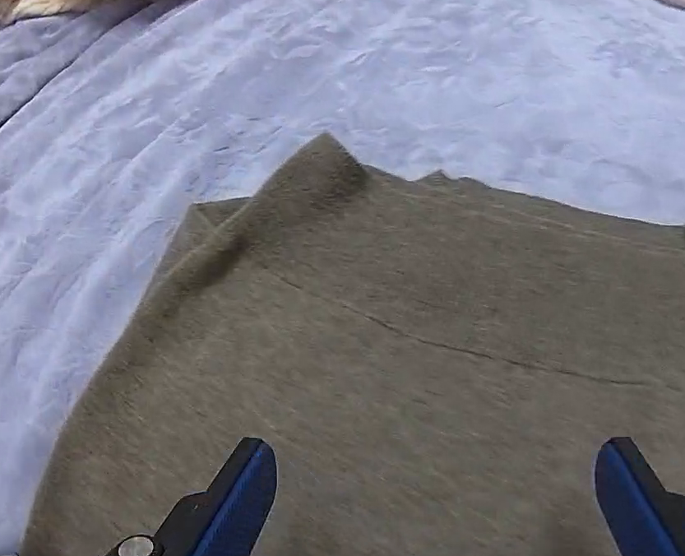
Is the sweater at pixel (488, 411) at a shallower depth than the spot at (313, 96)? yep
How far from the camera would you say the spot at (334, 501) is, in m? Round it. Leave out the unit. 0.18
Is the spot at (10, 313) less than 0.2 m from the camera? nope
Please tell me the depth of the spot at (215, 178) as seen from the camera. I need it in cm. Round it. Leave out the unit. 32
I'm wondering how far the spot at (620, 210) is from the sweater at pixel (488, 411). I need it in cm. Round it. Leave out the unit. 13
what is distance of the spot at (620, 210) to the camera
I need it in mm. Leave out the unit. 235
